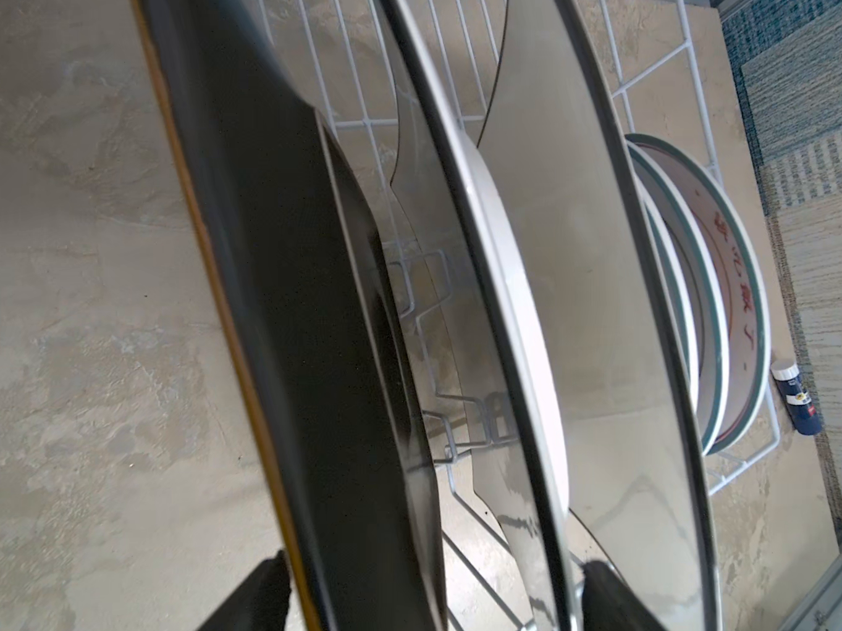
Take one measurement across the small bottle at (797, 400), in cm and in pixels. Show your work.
True span ≈ 10.2 cm
Edges: (780, 360), (812, 435)
Span in the image = √((812 − 780)² + (435 − 360)²) = 82 px
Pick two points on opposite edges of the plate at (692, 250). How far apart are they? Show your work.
True span ≈ 10.8 cm
Edges: (661, 168), (722, 418)
Span in the image = √((722 − 661)² + (418 − 168)²) = 257 px
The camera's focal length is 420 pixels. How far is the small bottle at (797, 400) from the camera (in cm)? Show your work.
Depth = focal length × true span ÷ span in the image = 420 × 10.2 ÷ 82 = 52.2 cm
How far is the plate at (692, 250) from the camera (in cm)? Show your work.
Depth = focal length × true span ÷ span in the image = 420 × 10.8 ÷ 257 = 17.6 cm
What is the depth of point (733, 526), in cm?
46.7
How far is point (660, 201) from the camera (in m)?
0.183
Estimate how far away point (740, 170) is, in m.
0.532
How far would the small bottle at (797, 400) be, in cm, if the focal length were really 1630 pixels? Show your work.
Depth = focal length × true span ÷ span in the image = 1630 × 10.2 ÷ 82 = 202.8 cm
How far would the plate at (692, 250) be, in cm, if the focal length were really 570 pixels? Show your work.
Depth = focal length × true span ÷ span in the image = 570 × 10.8 ÷ 257 = 24.0 cm
